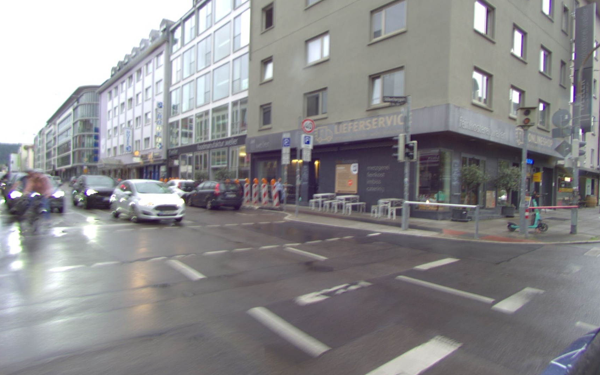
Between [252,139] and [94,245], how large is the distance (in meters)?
16.2

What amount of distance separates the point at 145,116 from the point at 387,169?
3365 centimetres

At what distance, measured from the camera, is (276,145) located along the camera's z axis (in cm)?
2118

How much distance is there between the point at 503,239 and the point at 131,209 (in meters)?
11.7

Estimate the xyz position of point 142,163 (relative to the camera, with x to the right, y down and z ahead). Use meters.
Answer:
(-18.48, -2.72, 40.17)

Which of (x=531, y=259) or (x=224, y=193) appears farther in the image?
(x=224, y=193)

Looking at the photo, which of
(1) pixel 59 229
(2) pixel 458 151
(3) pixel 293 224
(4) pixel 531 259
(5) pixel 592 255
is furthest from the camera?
(2) pixel 458 151

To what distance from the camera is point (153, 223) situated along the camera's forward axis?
12.0 meters

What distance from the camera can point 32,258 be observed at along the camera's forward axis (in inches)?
249

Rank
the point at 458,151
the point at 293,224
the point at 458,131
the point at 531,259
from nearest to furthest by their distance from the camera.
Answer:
1. the point at 531,259
2. the point at 293,224
3. the point at 458,131
4. the point at 458,151

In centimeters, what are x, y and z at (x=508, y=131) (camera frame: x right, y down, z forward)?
(974, -254, 1684)

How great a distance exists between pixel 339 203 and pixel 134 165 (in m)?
34.5

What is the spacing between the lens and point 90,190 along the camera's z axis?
16303mm

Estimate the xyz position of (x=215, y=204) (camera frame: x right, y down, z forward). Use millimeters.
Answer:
(-4279, 827, 17376)

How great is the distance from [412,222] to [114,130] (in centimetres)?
4899

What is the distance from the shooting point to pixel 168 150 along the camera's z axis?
3554 cm

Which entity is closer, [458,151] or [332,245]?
[332,245]

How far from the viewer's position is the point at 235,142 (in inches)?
1024

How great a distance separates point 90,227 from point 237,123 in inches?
637

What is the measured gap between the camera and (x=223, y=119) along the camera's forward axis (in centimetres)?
2959

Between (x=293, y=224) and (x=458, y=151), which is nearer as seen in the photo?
(x=293, y=224)

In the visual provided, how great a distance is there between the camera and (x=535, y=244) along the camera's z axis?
9.73 m

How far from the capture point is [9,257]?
252 inches
